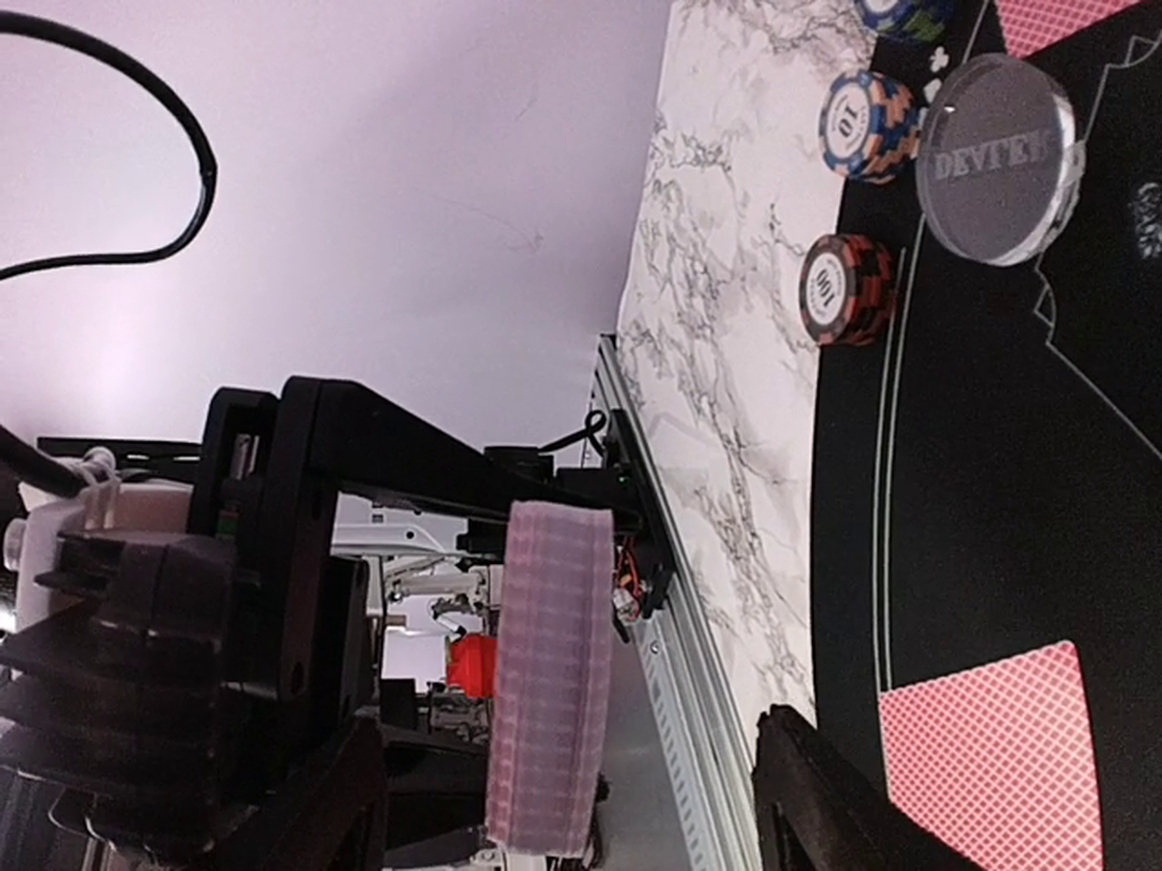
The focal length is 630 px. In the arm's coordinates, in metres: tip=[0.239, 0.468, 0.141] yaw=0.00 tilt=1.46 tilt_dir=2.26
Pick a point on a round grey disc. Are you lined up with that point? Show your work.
Round grey disc: pixel (999, 164)
Where the gripper would land, going straight down: (573, 747)
Error right in the image ≈ 0.037 m
Error up in the image ≈ 0.125 m
Image right, in the arm's axes = (cos(yaw), sin(yaw)) = (cos(0.00), sin(0.00)) = (1.000, 0.000)
Image up, in the arm's axes = (-sin(yaw), cos(yaw)) = (0.000, 1.000)
Move = error right × image right + error up × image up = 0.037 × (1.000, 0.000) + 0.125 × (0.000, 1.000) = (0.037, 0.125) m
New position = tip + move = (0.239, 0.468) + (0.037, 0.125) = (0.276, 0.593) m
Length of the move = √(0.037² + 0.125²) = 0.130 m
Lined up (within 0.02 m)? 0.130 ≥ 0.02, so no
